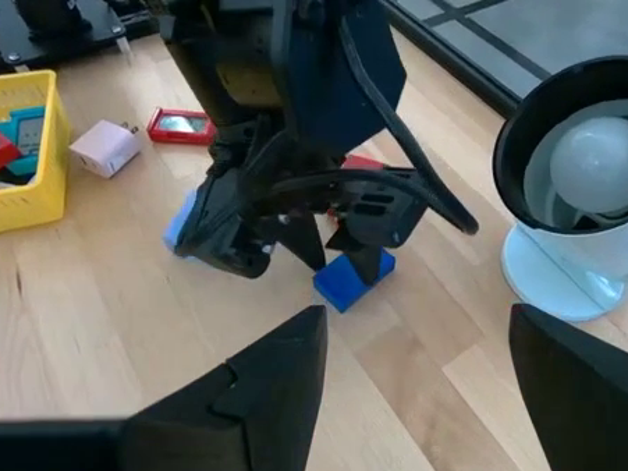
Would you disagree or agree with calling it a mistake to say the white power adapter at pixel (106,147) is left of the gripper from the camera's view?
Disagree

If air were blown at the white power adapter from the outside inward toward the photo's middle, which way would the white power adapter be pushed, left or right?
Right

